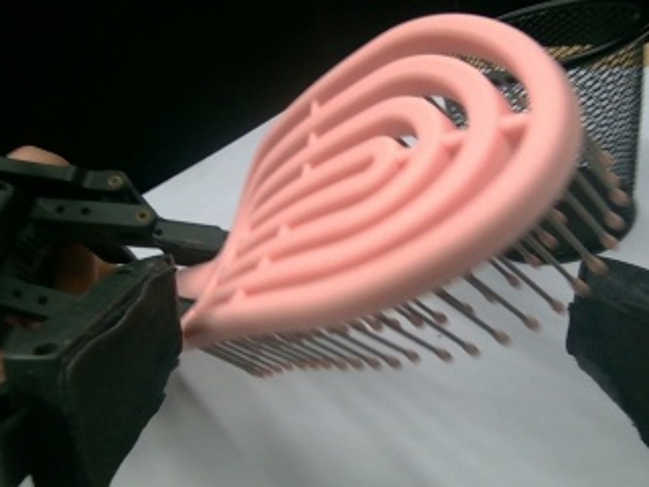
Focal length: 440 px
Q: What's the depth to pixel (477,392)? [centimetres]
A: Maybe 17.4 centimetres.
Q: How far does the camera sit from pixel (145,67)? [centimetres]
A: That's 103.3 centimetres.
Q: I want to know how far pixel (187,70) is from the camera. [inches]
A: Roughly 42.9 inches.
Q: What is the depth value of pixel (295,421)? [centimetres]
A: Estimated at 19.5 centimetres.
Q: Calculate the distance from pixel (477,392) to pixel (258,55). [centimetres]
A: It comes to 117.5 centimetres.
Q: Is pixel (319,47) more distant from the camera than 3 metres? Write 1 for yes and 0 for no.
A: 0
